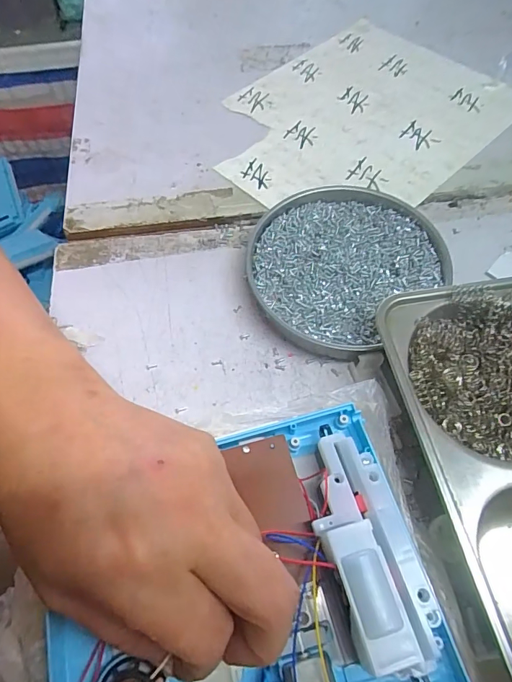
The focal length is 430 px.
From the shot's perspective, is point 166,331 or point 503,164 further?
point 503,164

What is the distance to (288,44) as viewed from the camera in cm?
46.2

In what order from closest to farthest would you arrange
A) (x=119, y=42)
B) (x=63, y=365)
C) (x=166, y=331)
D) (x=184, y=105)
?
(x=63, y=365) < (x=166, y=331) < (x=184, y=105) < (x=119, y=42)

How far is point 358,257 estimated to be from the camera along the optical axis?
1.038 ft

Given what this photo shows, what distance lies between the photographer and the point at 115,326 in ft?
0.991

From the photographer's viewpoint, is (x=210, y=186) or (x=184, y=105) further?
(x=184, y=105)

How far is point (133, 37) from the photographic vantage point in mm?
476

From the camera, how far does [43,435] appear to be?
0.527ft

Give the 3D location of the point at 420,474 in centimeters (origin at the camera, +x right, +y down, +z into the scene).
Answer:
(9.6, 7.9, 25.5)

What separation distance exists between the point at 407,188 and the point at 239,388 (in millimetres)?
213

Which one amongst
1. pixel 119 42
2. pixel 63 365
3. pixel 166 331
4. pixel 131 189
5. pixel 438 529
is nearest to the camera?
pixel 63 365

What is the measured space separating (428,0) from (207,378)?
54.1 cm

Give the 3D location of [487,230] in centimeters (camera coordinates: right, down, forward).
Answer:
(18.3, -8.8, 34.4)

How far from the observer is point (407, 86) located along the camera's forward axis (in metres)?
0.425

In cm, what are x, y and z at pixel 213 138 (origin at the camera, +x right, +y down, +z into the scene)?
(-3.8, -18.0, 38.5)

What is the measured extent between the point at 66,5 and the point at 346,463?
7.095ft

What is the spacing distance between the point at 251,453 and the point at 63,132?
1.117m

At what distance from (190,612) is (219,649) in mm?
22

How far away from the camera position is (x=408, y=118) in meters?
0.395

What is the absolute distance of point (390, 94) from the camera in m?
0.417

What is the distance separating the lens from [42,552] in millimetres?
143

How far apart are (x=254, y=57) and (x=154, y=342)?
0.340m

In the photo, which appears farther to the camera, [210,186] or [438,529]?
[210,186]
